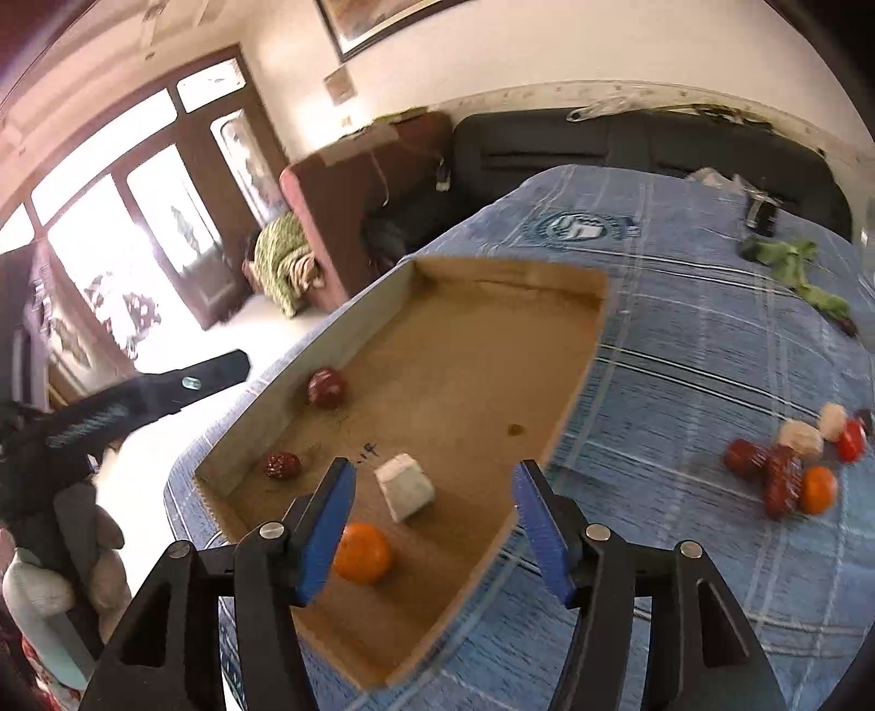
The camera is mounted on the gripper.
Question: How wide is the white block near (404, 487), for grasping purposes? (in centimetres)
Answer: Approximately 2.4 cm.

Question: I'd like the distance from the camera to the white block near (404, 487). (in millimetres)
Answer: Approximately 162 mm.

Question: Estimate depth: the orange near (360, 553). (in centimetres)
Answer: 14.5 cm from the camera.

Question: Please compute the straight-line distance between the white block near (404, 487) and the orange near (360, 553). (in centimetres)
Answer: It comes to 4.0 cm.

